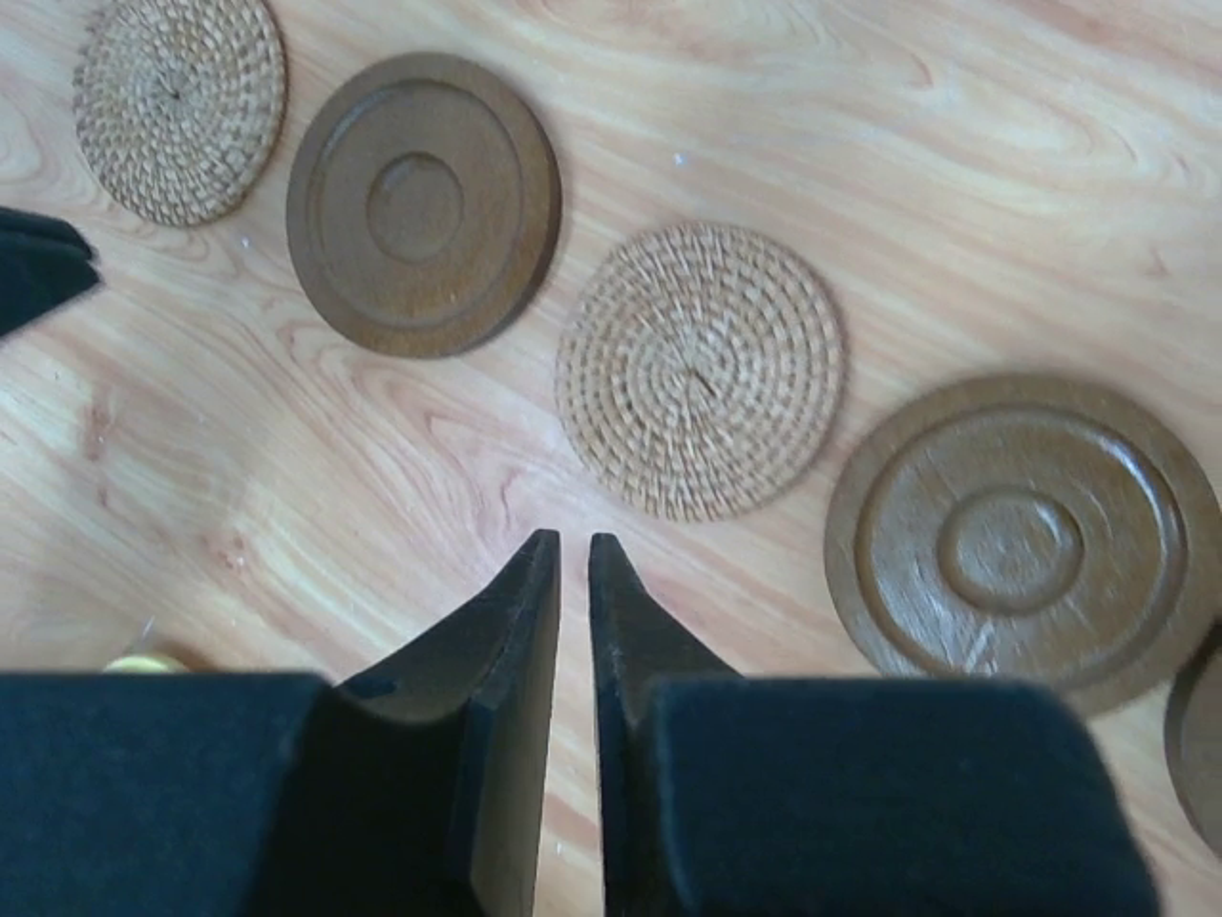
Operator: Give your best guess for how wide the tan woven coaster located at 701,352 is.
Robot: 94 millimetres
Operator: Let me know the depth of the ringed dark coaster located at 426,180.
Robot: 272 millimetres
